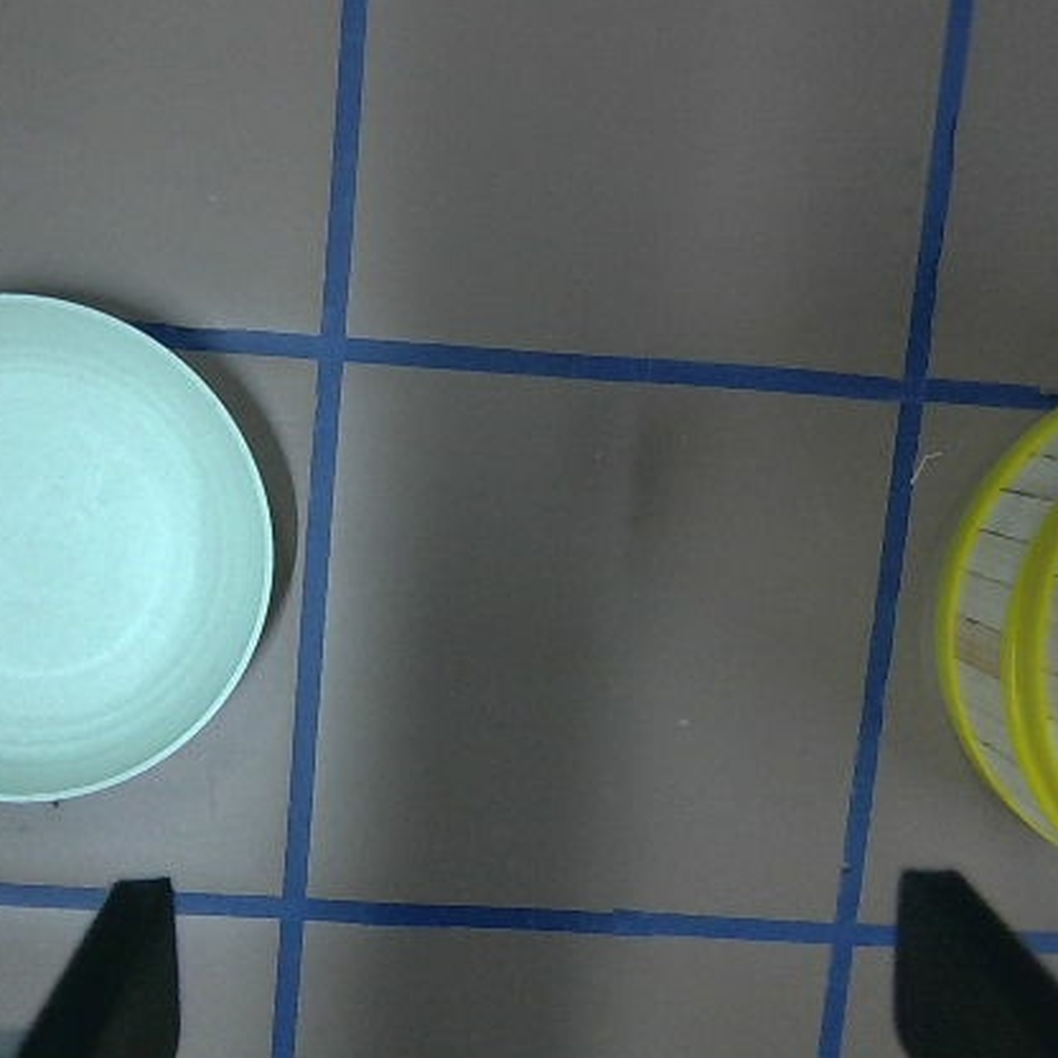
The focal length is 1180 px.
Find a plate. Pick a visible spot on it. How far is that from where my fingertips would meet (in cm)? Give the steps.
Where the fingertips would meet: at (527, 902), depth ~ 16.0 cm
Plate: at (13, 520), depth ~ 48.1 cm
Ahead = object depth - fingertip depth = 48.1 - 16.0 = 32.1 cm
Right of the fingertips ~ -18.6 cm
Down from the fingertips ~ -3.9 cm
Total distance = sqrt(ahead**2 + right**2 + down**2) = sqrt(32.1**2 + (-18.6)**2 + (-3.9)**2) = 37.3 cm
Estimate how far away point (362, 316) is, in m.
0.480
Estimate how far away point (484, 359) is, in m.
0.484
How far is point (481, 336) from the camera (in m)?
0.483
